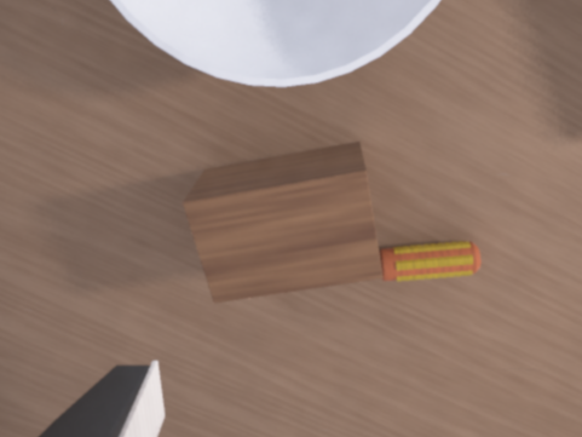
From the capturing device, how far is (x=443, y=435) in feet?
1.18

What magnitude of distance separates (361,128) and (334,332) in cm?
13.3

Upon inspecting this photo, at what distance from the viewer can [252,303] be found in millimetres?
323

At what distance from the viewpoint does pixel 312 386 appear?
0.35 meters

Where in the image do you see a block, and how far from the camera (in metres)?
(284, 223), 0.244 metres

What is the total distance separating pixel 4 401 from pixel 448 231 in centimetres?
32.7

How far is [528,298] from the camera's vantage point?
0.31 m

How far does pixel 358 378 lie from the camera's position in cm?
34.2

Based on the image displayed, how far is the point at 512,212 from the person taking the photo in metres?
0.29

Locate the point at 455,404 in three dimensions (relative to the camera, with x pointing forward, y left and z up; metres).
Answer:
(0.347, -0.112, -0.127)

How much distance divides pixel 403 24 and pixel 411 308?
17.6cm

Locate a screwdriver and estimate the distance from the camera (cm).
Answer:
[430,260], 28.3 cm

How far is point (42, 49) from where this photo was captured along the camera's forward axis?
10.56 inches

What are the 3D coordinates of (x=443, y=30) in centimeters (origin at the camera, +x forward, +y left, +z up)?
(25.2, -7.5, 9.2)

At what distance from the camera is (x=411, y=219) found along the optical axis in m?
0.29
